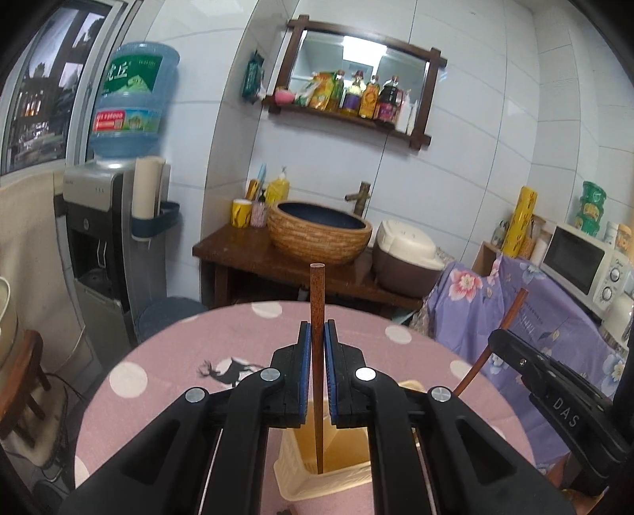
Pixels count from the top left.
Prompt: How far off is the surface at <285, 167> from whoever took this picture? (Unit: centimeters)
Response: 101

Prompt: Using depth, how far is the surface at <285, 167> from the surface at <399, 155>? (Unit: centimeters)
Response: 53

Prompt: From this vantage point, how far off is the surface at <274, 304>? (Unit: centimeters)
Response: 56

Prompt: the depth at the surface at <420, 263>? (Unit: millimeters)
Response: 673

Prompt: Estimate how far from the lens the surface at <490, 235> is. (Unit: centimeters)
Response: 110

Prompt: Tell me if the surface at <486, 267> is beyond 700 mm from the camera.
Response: yes

